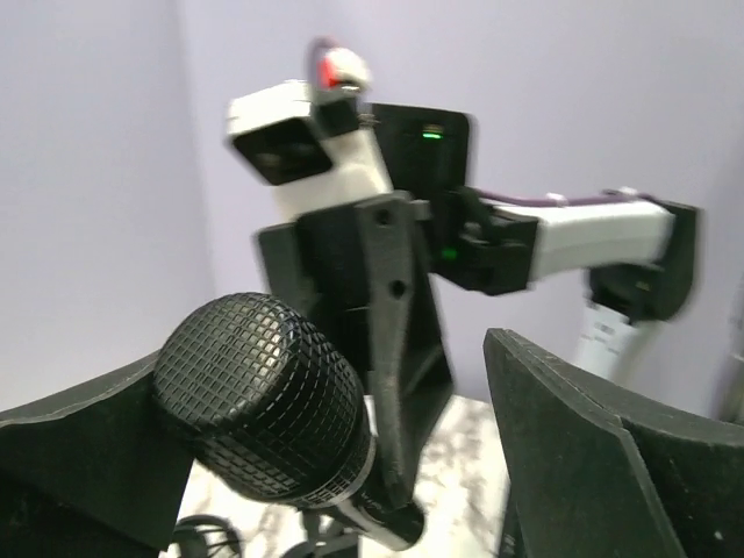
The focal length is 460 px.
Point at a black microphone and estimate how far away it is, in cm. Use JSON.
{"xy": [259, 395], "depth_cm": 10.4}
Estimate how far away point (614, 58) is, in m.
0.649
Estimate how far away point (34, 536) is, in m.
0.068
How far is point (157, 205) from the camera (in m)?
0.880
